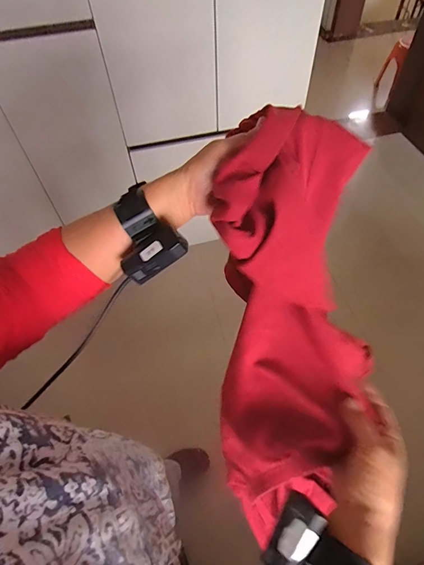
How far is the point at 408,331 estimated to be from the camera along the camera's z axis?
2085 millimetres

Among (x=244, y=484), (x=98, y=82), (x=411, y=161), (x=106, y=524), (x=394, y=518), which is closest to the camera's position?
(x=106, y=524)

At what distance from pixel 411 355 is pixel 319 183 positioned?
207.4 centimetres

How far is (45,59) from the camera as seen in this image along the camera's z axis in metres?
1.005

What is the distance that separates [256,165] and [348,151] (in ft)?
0.346

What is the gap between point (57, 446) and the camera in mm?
272

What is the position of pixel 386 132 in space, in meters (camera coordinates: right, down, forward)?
(1.083, -0.934, 2.157)

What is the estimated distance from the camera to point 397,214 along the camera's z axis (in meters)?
2.156

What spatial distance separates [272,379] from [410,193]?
2.133 meters

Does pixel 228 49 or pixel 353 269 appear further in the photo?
pixel 353 269

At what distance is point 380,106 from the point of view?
2358 millimetres

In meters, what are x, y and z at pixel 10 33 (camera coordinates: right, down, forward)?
(-0.517, -0.639, 0.894)

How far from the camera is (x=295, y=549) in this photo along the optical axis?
12.09 inches

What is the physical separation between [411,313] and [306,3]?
1720 millimetres

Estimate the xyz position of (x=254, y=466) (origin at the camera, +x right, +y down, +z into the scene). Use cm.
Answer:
(5.6, 24.1, 45.4)

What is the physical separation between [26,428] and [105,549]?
0.339 feet

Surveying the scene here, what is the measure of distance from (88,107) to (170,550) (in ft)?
4.259

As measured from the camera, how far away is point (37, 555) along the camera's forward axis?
208mm

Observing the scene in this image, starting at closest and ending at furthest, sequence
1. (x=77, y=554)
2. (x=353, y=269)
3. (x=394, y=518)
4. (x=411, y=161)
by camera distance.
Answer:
(x=77, y=554), (x=394, y=518), (x=411, y=161), (x=353, y=269)

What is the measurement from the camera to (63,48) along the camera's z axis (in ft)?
3.241

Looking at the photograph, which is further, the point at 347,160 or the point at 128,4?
the point at 128,4

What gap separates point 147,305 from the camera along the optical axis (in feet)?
3.766

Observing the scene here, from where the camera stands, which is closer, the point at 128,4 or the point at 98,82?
the point at 128,4
